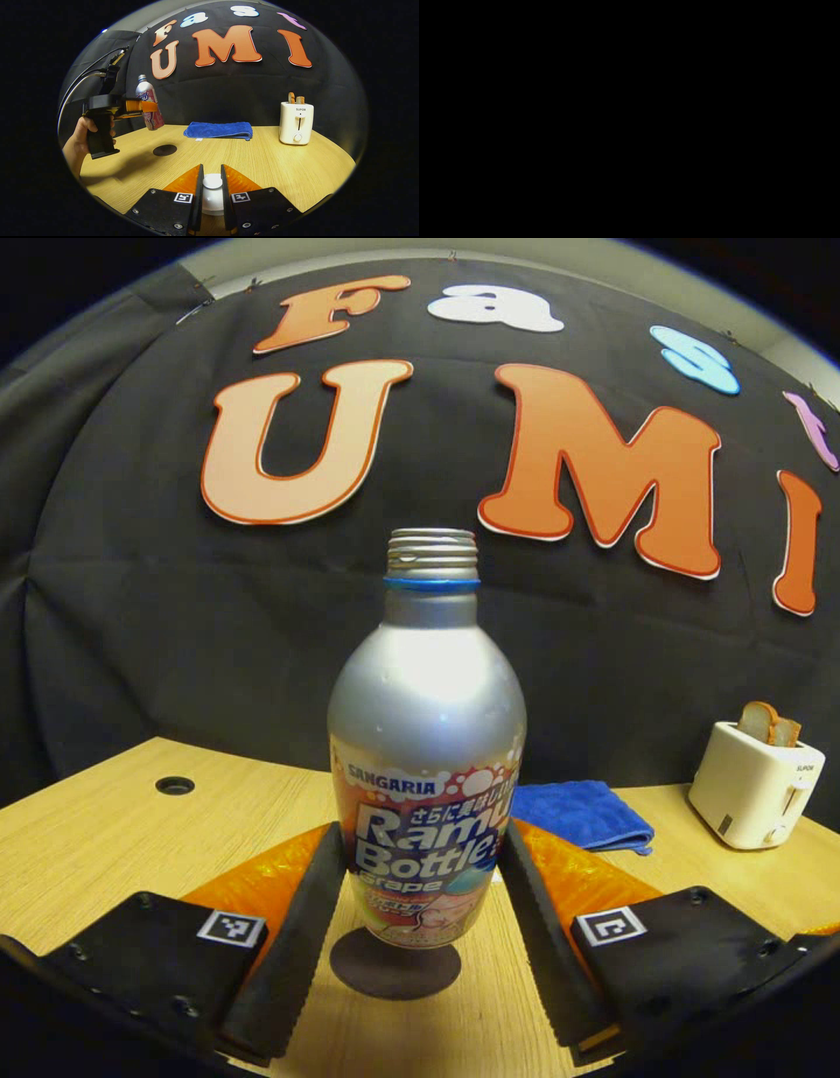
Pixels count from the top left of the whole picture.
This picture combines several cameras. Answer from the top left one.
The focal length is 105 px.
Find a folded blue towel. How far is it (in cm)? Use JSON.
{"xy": [218, 130], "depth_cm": 50.8}
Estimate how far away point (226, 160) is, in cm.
28.3
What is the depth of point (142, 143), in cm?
42.0
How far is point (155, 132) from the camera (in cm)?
59.4
